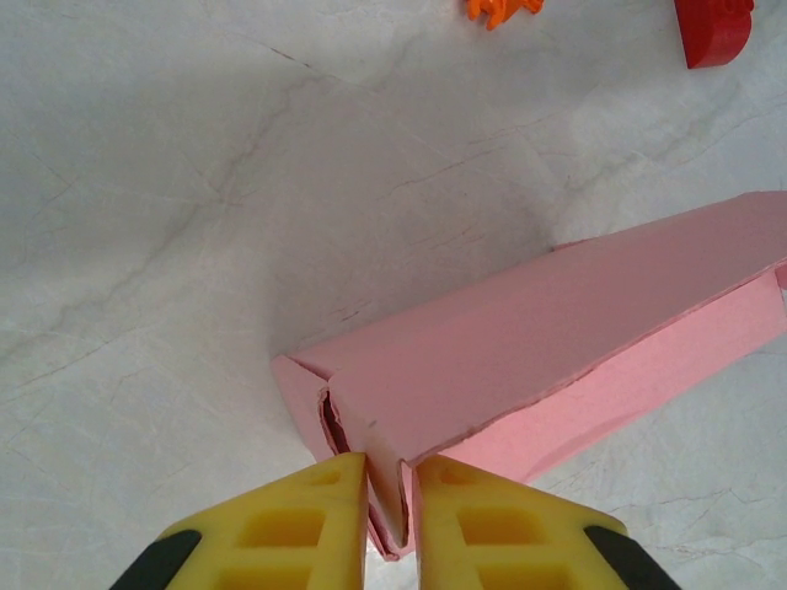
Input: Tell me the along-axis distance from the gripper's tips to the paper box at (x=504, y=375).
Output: 0.5 cm
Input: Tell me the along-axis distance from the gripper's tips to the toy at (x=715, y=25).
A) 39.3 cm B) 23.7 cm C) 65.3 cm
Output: B
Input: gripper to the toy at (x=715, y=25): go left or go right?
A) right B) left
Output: A
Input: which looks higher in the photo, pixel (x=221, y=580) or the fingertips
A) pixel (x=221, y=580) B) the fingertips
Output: B
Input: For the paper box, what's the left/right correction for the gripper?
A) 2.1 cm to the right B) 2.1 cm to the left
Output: A
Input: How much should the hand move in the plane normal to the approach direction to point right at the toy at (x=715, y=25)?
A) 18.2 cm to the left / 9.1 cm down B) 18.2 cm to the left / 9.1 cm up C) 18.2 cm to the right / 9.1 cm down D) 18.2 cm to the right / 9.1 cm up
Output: D
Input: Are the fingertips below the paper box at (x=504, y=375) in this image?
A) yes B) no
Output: A
